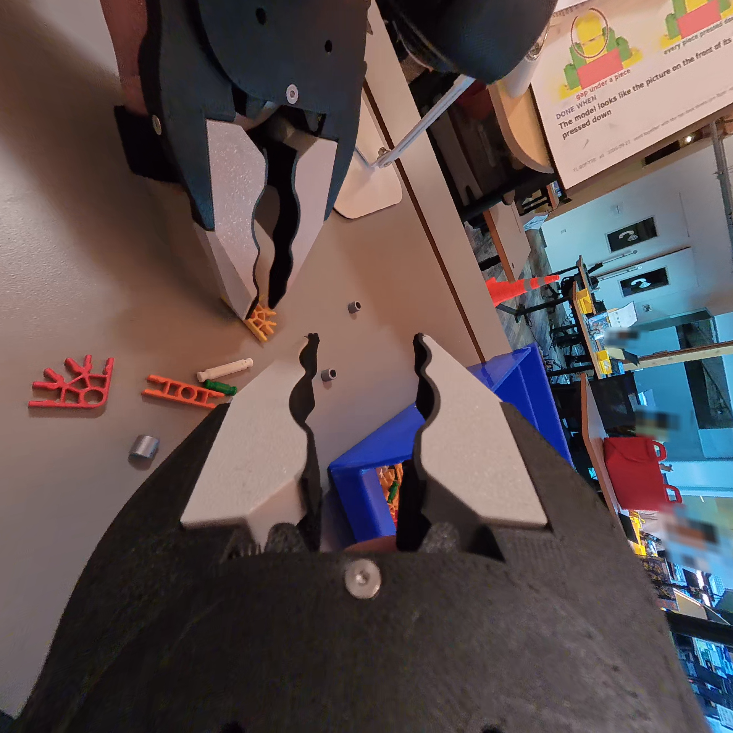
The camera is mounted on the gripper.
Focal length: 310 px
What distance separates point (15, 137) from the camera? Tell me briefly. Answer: Approximately 5.4 inches.
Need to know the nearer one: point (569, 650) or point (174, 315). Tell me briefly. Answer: Point (569, 650) is the nearer one.
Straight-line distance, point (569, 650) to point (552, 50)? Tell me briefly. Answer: Around 13.0 inches, point to point.
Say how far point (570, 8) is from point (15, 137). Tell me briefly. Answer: That's roughly 13.3 inches.
